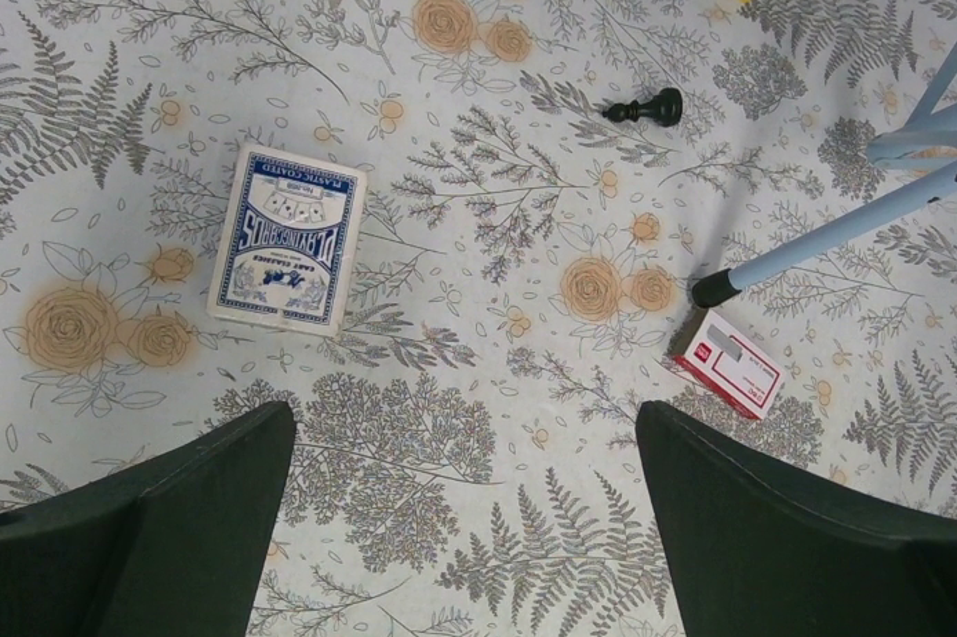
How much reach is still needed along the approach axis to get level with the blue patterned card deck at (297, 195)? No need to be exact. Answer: Around 0.17 m.
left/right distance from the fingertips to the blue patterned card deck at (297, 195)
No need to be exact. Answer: 0.09 m to the left.
